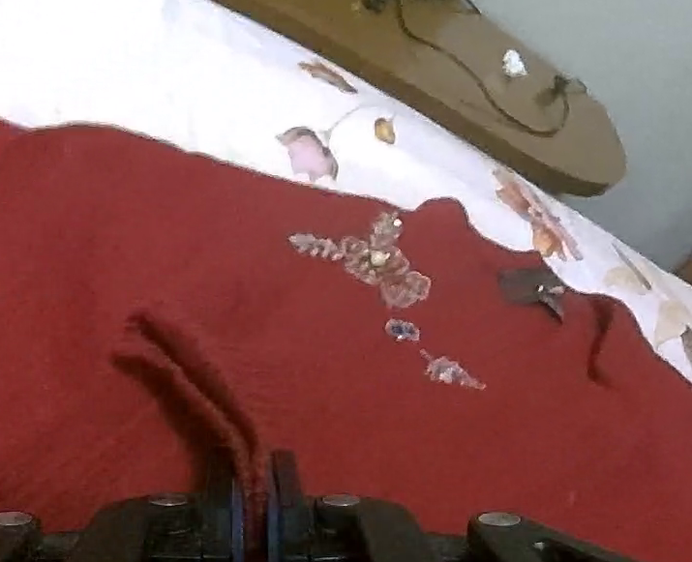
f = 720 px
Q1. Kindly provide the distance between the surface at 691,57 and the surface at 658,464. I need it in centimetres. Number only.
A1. 108.7

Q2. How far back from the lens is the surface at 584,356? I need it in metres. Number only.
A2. 0.330

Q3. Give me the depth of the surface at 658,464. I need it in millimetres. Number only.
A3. 301

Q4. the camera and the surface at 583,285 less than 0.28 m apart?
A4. no

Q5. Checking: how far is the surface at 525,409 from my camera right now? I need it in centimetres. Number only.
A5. 27.0

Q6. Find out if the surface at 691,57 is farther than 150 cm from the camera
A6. no

